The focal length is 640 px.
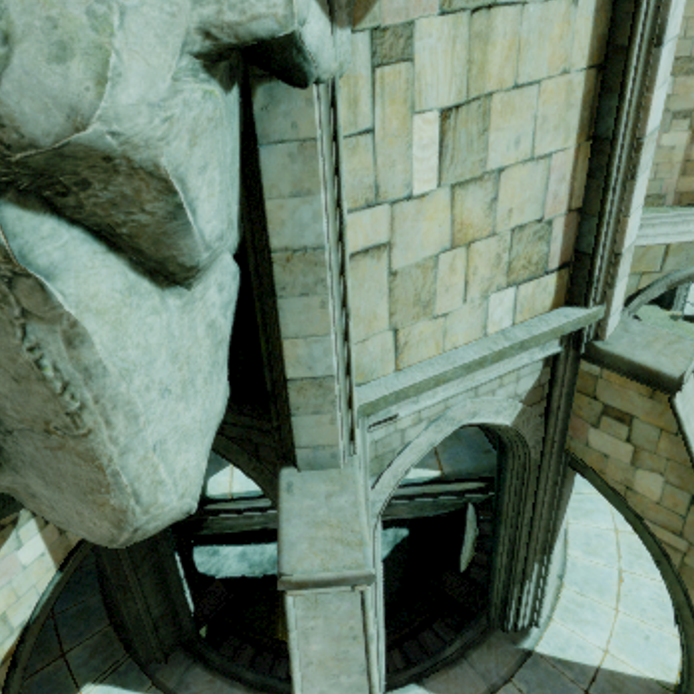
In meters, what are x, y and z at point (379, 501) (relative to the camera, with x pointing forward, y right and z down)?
(8.60, 0.38, 1.87)

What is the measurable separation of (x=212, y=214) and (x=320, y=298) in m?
1.77

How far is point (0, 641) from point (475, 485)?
9895mm

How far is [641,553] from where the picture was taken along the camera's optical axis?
1383cm

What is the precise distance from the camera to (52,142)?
290 centimetres

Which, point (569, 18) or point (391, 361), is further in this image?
point (391, 361)

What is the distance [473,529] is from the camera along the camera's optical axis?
48.6 ft

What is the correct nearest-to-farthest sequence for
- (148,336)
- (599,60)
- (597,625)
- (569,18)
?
1. (148,336)
2. (569,18)
3. (599,60)
4. (597,625)

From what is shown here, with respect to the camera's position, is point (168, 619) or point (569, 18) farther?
point (168, 619)

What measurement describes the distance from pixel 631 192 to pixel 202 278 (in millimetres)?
5030

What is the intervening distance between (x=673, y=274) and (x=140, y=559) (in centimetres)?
1060

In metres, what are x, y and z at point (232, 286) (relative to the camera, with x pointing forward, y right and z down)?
(5.25, -0.97, -0.53)

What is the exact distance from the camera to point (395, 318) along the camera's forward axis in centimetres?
695

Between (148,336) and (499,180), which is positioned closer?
(148,336)

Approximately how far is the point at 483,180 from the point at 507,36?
1415 mm

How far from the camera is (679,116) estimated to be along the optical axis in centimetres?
1093

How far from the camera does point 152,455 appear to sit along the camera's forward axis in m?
4.67

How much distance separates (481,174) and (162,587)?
8.84 metres

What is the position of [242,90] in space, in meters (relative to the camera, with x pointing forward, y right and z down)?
(4.50, -0.79, -1.93)

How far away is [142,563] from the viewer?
10.7 m

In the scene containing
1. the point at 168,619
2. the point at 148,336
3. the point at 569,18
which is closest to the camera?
the point at 148,336

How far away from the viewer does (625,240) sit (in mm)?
7521

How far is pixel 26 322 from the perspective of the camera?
12.6 ft
